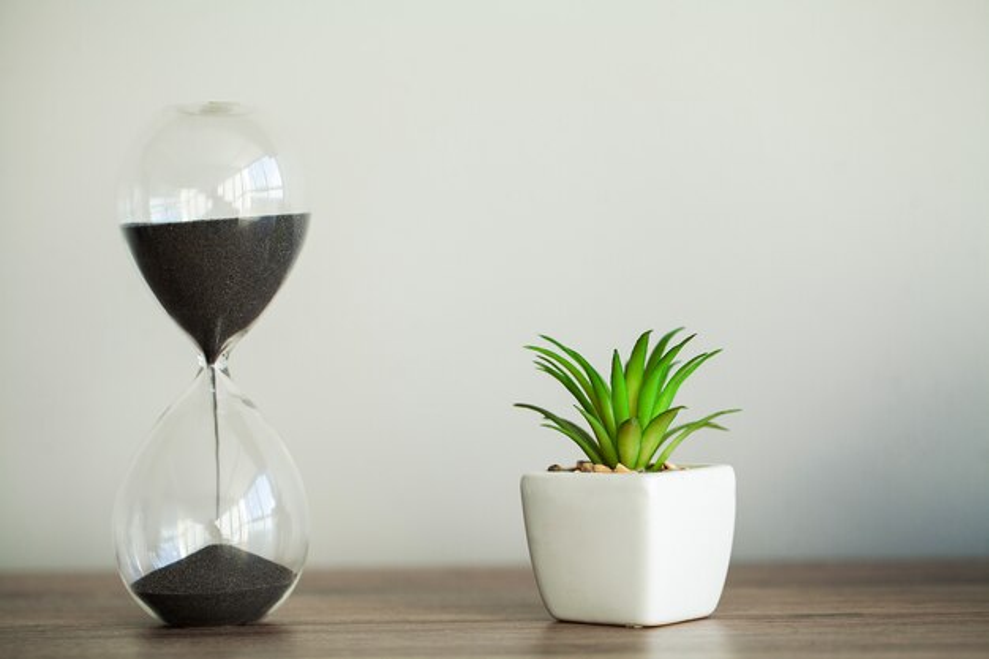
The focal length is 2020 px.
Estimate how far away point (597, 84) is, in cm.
79.9
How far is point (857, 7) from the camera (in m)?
0.80
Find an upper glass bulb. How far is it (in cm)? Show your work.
Pixel: (214, 218)
Opposite edges: (204, 105), (220, 354)
Size in pixels = √((220 - 204)² + (354 - 105)²) = 250 px
Actual size ≈ 7.9 cm
Depth = focal length · actual size / size in pixels = 2020 · 7.9 / 250 = 63.8 cm
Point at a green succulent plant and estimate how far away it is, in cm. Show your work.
Pixel: (626, 402)
Opposite edges: (515, 403), (737, 411)
Size in pixels = √((737 - 515)² + (411 - 403)²) = 222 px
Actual size ≈ 7.2 cm
Depth = focal length · actual size / size in pixels = 2020 · 7.2 / 222 = 65.5 cm
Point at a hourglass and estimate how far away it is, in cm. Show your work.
Pixel: (214, 435)
Opposite edges: (209, 625), (214, 103)
Size in pixels = √((214 - 209)² + (625 - 103)²) = 522 px
Actual size ≈ 16.5 cm
Depth = focal length · actual size / size in pixels = 2020 · 16.5 / 522 = 63.9 cm
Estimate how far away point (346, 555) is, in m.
0.80
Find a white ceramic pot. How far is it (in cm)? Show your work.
Pixel: (631, 542)
Opposite edges: (530, 546), (730, 539)
Size in pixels = √((730 - 530)² + (546 - 539)²) = 200 px
Actual size ≈ 6.4 cm
Depth = focal length · actual size / size in pixels = 2020 · 6.4 / 200 = 64.6 cm
